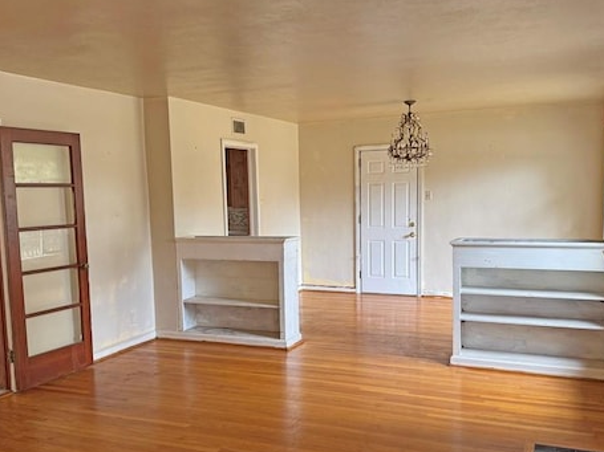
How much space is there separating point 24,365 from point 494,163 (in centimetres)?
594

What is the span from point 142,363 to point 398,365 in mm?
2302

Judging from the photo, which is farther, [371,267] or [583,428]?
[371,267]

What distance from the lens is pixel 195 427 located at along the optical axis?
383 centimetres

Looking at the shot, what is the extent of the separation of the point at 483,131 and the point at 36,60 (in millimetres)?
5519

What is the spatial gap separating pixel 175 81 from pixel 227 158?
3.86m

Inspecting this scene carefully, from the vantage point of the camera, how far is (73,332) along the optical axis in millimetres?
5209

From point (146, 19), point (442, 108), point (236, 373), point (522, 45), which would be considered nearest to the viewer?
point (146, 19)

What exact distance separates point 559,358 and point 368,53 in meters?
2.91

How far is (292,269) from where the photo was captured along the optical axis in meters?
5.89

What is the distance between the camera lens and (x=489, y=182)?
7813 mm

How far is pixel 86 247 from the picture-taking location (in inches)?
209

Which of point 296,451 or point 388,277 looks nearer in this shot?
point 296,451

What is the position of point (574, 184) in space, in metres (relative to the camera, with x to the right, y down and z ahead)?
(3.35, -0.50, 7.43)

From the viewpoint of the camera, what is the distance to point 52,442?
3638mm

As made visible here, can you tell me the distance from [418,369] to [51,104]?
12.5 feet

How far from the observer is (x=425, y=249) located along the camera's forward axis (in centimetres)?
822

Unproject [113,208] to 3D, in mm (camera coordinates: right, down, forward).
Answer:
(-1805, -163, 5686)

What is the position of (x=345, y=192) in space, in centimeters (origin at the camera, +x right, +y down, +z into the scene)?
(63, -48, 868)

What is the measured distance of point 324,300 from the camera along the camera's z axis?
821 centimetres

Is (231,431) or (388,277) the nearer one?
(231,431)

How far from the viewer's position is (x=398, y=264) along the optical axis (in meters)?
8.38

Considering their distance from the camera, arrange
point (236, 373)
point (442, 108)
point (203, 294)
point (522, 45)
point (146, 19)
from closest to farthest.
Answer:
point (146, 19) → point (522, 45) → point (236, 373) → point (203, 294) → point (442, 108)
